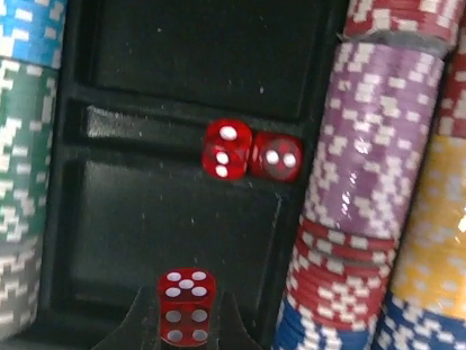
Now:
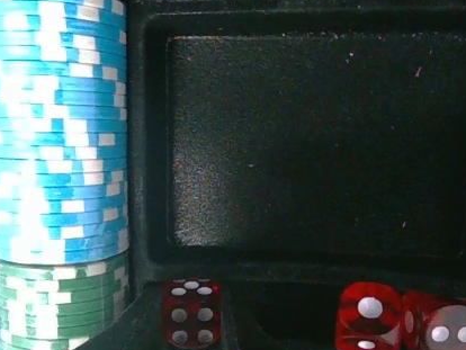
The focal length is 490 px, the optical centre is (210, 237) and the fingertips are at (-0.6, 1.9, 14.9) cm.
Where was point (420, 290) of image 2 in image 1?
[263, 128]
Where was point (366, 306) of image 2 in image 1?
[226, 132]
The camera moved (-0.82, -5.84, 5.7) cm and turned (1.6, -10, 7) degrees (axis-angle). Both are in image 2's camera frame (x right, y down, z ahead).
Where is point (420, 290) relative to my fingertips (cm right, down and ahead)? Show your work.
Same point in image 1: (263, 128)
Lens distortion: small
With the camera's turn undone = (263, 128) rotated by (-1.6, 10, -7) degrees = (338, 128)
Shift in y = 128 - 290 = -162 px
Pixels from centre = 128 - 237 = -109 px
Depth = (focal length * move down - pixels from centre * move ahead) / shift = (490 * (-5.84) - (-109) * 5.7) / (-162) = (-2861.6 - (-621.3)) / (-162) = -2240.3 / (-162) = 13.8 cm
Right of the camera = (x - centre x) * depth / focal length = (420 - 210) * 13.8 / 490 = 5.9 cm
Down from the camera = (y - centre y) * depth / focal length = (290 - 237) * 13.8 / 490 = 1.5 cm
From the fingertips = (right, down, depth) - fingertips = (5.9, 1.5, 13.8) - (-0.6, 1.9, 14.9) = (6.5, -0.4, -1.1) cm
Would closing now pinch that exact spot? no
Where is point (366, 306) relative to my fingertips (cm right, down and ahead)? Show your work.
Same point in image 1: (226, 132)
Lens distortion: small
With the camera's turn undone = (226, 132) rotated by (-1.6, 10, -7) degrees = (300, 138)
Shift in y = 138 - 306 = -168 px
Pixels from centre = 138 - 237 = -99 px
Depth = (focal length * move down - pixels from centre * move ahead) / shift = (490 * (-5.84) - (-99) * 5.7) / (-168) = (-2861.6 - (-564.3)) / (-168) = -2297.3 / (-168) = 13.7 cm
Right of the camera = (x - centre x) * depth / focal length = (366 - 210) * 13.7 / 490 = 4.4 cm
Down from the camera = (y - centre y) * depth / focal length = (306 - 237) * 13.7 / 490 = 1.9 cm
From the fingertips = (right, down, depth) - fingertips = (4.4, 1.9, 13.7) - (-0.6, 1.9, 14.9) = (5.0, 0.0, -1.2) cm
Would closing now pinch that exact spot? maybe
